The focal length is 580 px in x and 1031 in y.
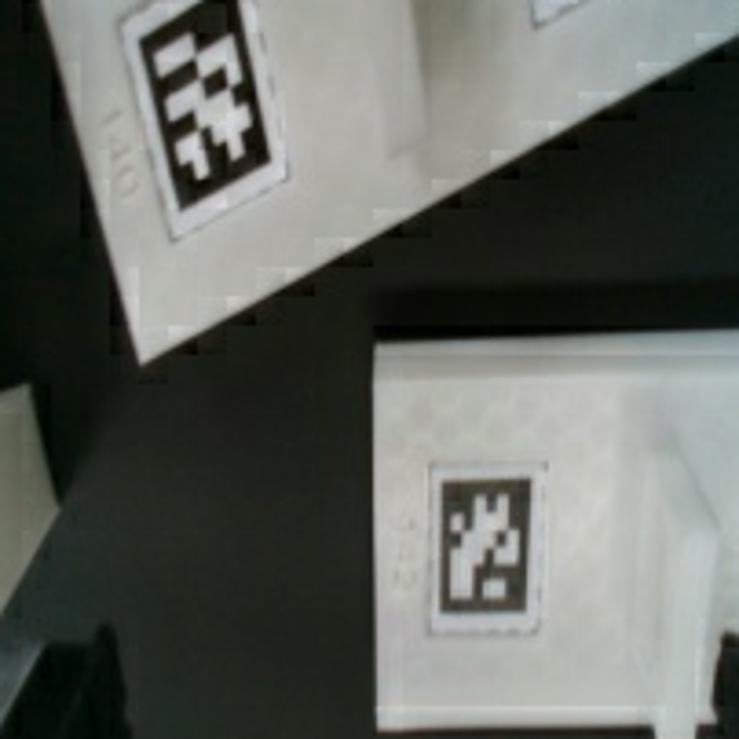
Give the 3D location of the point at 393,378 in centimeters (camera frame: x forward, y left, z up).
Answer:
(12.5, -0.5, -0.1)

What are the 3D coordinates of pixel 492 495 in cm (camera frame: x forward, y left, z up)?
(13.0, -2.8, -1.6)

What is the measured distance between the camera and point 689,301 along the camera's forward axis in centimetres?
13.0

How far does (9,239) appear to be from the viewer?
5.19 inches

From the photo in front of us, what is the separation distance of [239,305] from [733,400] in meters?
0.106

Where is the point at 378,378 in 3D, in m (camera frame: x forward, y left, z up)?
(0.126, -0.002, -0.001)

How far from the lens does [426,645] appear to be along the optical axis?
0.139m

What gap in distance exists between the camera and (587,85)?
10.8 cm

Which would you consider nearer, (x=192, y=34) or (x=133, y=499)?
(x=192, y=34)

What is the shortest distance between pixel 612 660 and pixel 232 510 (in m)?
0.095

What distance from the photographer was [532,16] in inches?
4.18

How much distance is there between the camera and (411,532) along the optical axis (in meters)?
0.132

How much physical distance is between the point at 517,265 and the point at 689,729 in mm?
65

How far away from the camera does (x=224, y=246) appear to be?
117 millimetres

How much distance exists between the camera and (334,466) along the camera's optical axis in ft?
0.466

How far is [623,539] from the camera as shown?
131 mm

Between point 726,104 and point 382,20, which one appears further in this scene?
point 726,104

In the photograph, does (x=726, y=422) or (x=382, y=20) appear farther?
(x=726, y=422)

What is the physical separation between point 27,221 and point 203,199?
0.046m

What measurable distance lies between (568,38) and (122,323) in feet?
0.336

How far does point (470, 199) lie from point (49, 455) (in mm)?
107
